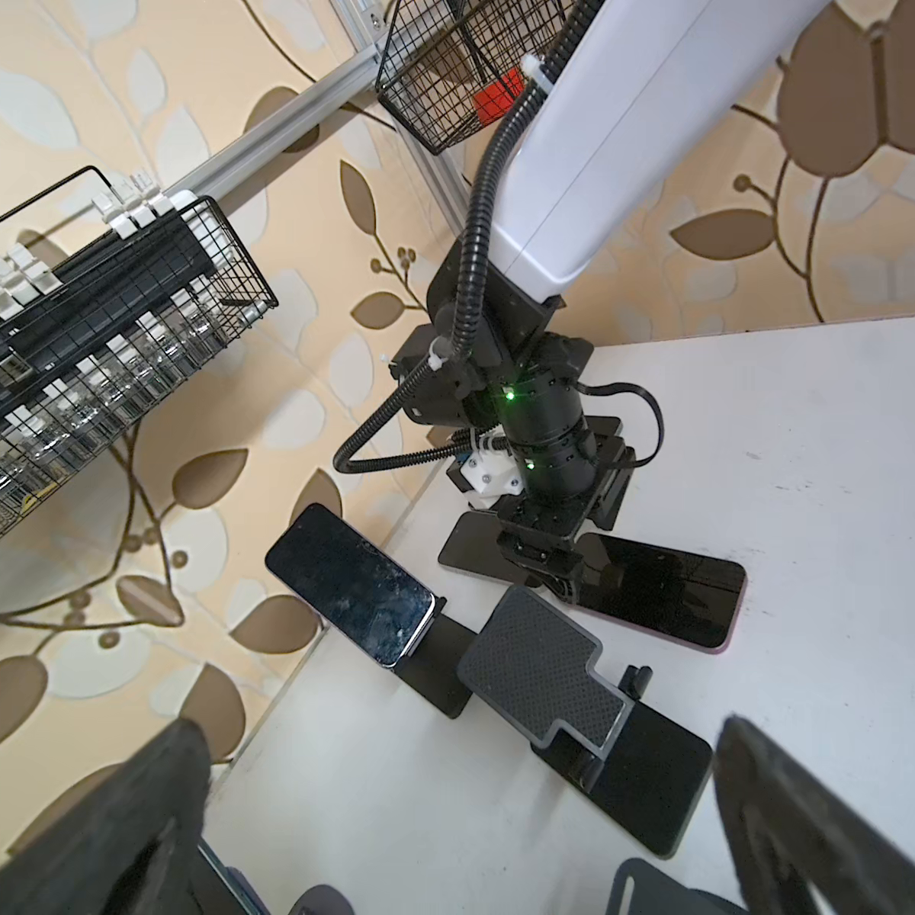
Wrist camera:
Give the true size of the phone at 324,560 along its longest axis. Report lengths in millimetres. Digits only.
147

